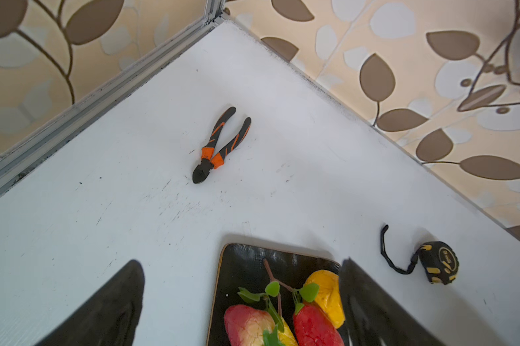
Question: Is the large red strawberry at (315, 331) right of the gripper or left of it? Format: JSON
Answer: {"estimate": "right"}

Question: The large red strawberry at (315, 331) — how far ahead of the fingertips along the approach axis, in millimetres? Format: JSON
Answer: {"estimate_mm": 77}

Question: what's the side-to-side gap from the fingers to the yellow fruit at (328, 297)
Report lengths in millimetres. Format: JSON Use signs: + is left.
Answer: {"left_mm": -112}

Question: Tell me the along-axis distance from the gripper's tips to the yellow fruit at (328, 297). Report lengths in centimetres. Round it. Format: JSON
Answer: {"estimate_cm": 11}

